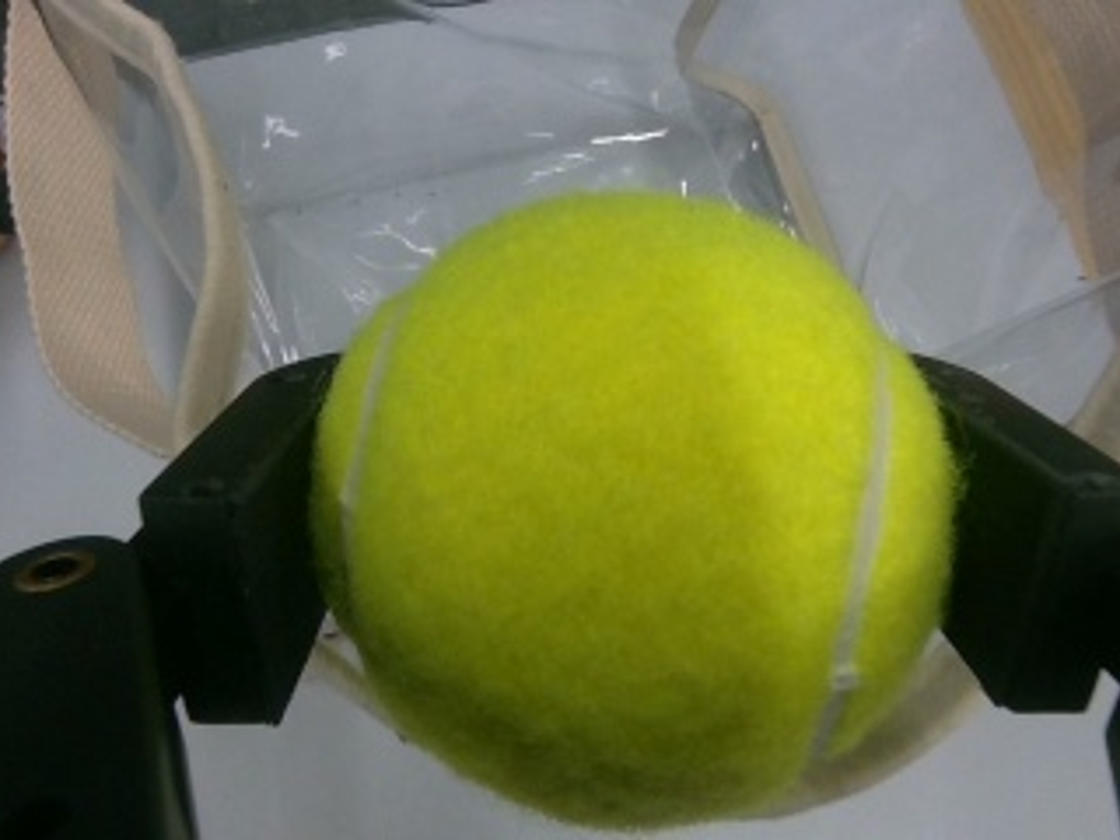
Quick one: is the bag at pixel column 974, row 141 closer to the lens than the tennis ball, or farther?

farther

Which way does the bag at pixel column 974, row 141 have to go in the picture to reach the tennis ball? Up or down?

down

Which horizontal direction does the bag at pixel column 974, row 141 take toward the tennis ball in this image, right or left?

left

Is the tennis ball slimmer than 50 mm? Yes or no?

no

